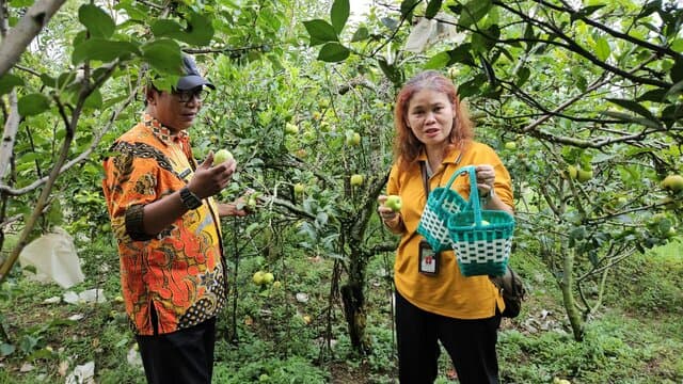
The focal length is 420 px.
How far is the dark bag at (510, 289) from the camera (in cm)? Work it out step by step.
Edges: (507, 269), (518, 315)
True size ≈ 16.9 cm
Apparent size = √((518 − 507)² + (315 − 269)²) = 47 px
Depth = focal length × true size / apparent size = 420 × 16.9 / 47 = 151.0 cm
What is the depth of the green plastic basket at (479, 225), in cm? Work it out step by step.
Edges: (473, 166), (473, 276)
True size ≈ 31.6 cm
Apparent size = 276 − 166 = 110 px
Depth = focal length × true size / apparent size = 420 × 31.6 / 110 = 120.7 cm
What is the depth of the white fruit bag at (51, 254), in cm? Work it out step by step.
Edges: (41, 234), (71, 287)
True size ≈ 12.5 cm
Apparent size = √((71 − 41)² + (287 − 234)²) = 61 px
Depth = focal length × true size / apparent size = 420 × 12.5 / 61 = 86.1 cm
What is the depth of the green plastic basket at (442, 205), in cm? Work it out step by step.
Edges: (464, 167), (434, 252)
True size ≈ 29.3 cm
Apparent size = √((464 − 434)² + (252 − 167)²) = 90 px
Depth = focal length × true size / apparent size = 420 × 29.3 / 90 = 136.7 cm
